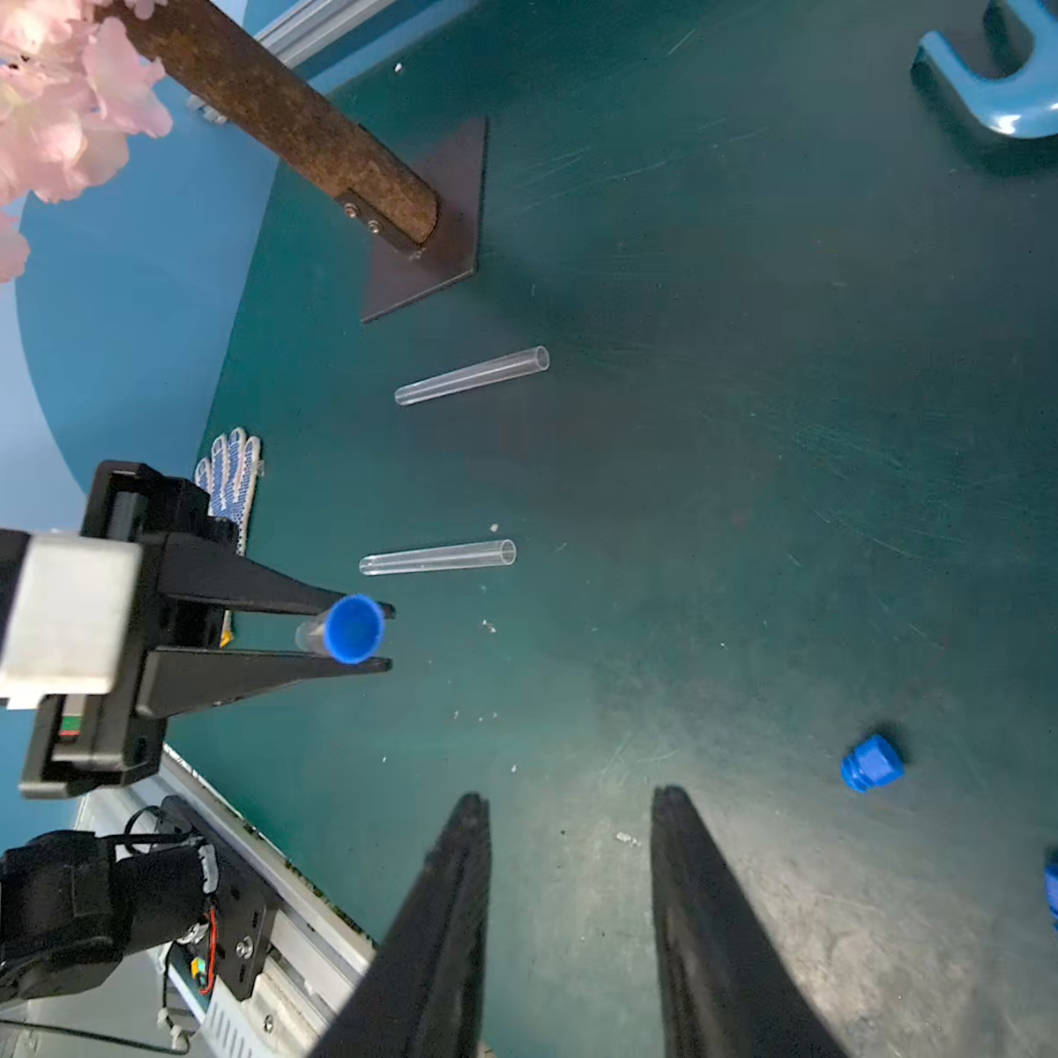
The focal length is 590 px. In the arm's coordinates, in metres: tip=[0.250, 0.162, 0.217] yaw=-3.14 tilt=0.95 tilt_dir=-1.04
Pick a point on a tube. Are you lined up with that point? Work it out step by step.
Tube: pixel (524, 361)
Where the gripper would land if it went straight down: (834, 755)
Offset right in the image ≈ -0.168 m
Offset up in the image ≈ 0.226 m
Image right, in the arm's axes = (cos(yaw), sin(yaw)) = (cos(-3.14), sin(-3.14)) = (-1.000, -0.002)
Image up, in the arm's axes = (-sin(yaw), cos(yaw)) = (0.002, -1.000)
Move = offset right × image right + offset up × image up = -0.168 × (-1.000, -0.002) + 0.226 × (0.002, -1.000) = (0.168, -0.226) m
New position = tip + move = (0.250, 0.162) + (0.168, -0.226) = (0.418, -0.064) m
Distance to move = √(0.168² + (-0.226)²) = 0.282 m
Lined up (within 0.02 m)? 0.282 ≥ 0.02, so no
